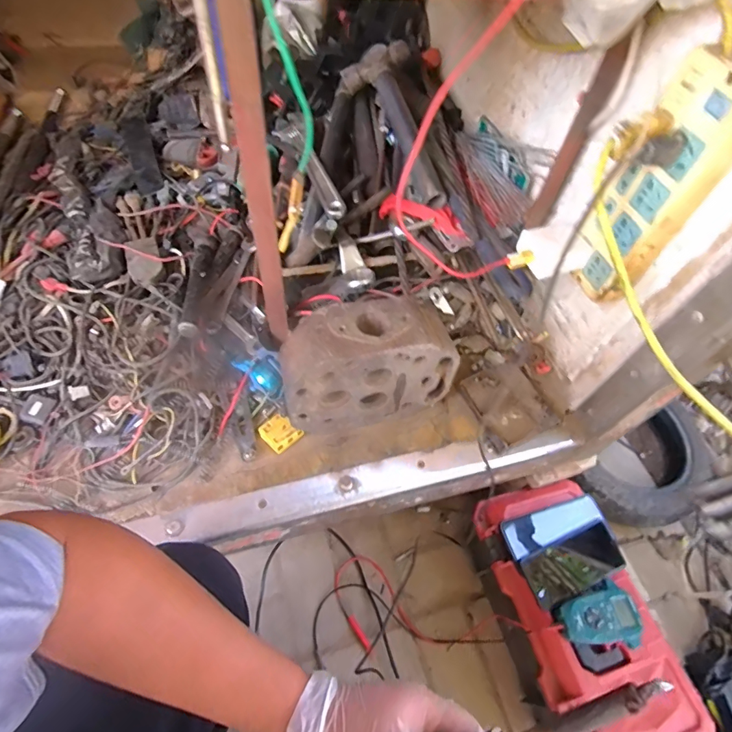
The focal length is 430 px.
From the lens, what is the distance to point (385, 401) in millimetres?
546

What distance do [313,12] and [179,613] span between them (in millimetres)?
955

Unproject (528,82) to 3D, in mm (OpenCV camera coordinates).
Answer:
(215, -375, 568)

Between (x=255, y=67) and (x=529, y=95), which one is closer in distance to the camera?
(x=255, y=67)

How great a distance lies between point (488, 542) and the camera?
0.666 metres

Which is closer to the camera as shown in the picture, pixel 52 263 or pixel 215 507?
pixel 215 507

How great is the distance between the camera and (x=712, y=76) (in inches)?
12.86

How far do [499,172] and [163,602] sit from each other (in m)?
0.623

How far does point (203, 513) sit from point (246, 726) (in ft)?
0.837

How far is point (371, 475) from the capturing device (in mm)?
540

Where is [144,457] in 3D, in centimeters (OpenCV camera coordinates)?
(-26.7, 11.1, 51.8)

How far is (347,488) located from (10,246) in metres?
0.613

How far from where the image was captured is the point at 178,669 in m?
0.291

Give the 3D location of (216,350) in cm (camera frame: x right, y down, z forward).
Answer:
(-20.6, -2.1, 59.3)

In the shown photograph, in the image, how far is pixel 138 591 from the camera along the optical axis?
29.2 cm

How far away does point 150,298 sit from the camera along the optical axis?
61.3 centimetres

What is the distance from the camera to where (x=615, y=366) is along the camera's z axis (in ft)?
1.701

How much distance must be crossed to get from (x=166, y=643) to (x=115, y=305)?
0.463 meters

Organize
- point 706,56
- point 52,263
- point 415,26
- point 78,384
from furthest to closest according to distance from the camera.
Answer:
1. point 415,26
2. point 52,263
3. point 78,384
4. point 706,56

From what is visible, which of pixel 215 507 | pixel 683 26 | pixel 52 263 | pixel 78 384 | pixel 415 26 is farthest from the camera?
pixel 415 26

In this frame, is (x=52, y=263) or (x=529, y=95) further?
(x=52, y=263)

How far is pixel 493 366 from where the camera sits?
0.629m

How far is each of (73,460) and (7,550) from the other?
0.961 feet
